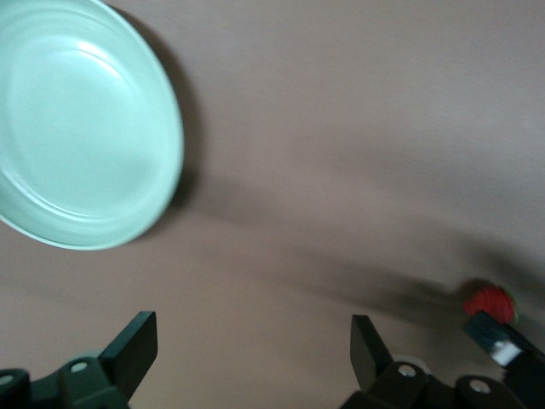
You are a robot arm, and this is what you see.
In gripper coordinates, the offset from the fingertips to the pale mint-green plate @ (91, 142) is six inches to the left, four inches up and five inches forward.
